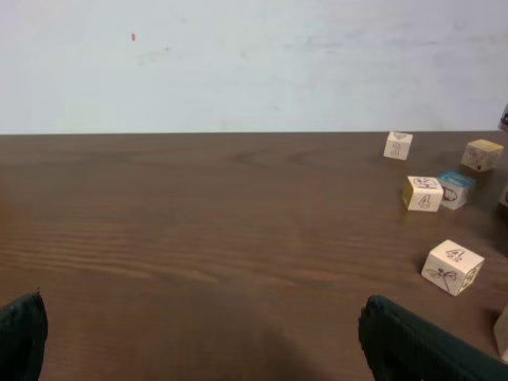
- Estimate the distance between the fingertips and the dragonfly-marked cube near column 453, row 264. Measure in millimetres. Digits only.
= 279
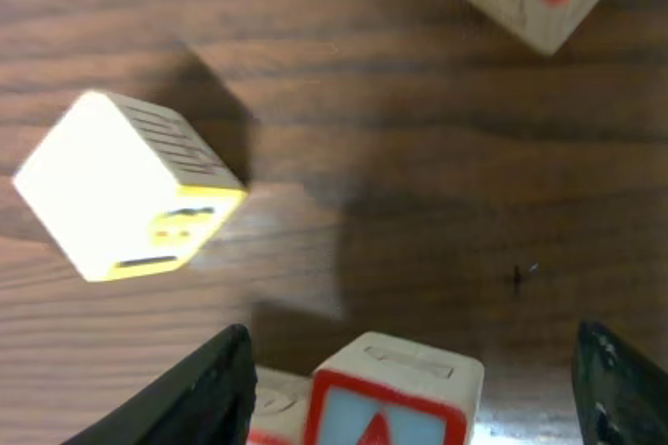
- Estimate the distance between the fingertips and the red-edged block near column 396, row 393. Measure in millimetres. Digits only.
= 4
